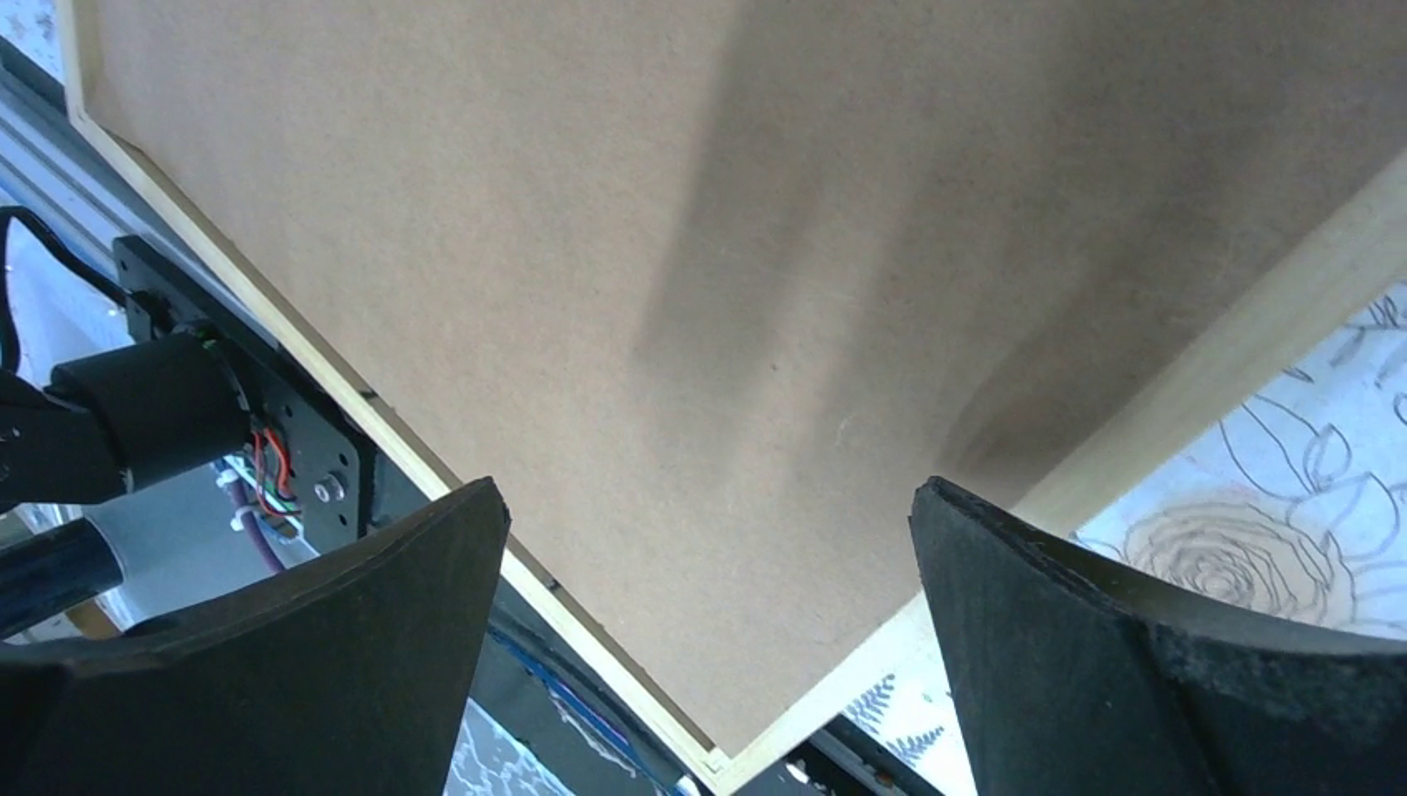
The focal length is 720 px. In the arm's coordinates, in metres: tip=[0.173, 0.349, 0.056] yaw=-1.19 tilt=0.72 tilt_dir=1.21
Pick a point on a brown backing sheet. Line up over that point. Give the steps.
Brown backing sheet: at (745, 261)
Spot straight below the gripper: (796, 423)
Gap right in the image ≈ -0.014 m
Gap up in the image ≈ 0.039 m
Image right, in the arm's axes = (cos(yaw), sin(yaw)) = (cos(-1.19), sin(-1.19)) = (0.372, -0.928)
Image up, in the arm's axes = (-sin(yaw), cos(yaw)) = (0.928, 0.372)
Move = gap right × image right + gap up × image up = -0.014 × (0.372, -0.928) + 0.039 × (0.928, 0.372) = (0.031, 0.028) m
Target = tip + move = (0.173, 0.349) + (0.031, 0.028) = (0.204, 0.377) m
Distance to move = √(0.031² + 0.028²) = 0.042 m
Lined up already (within 0.02 m)? 0.042 ≥ 0.02, so no
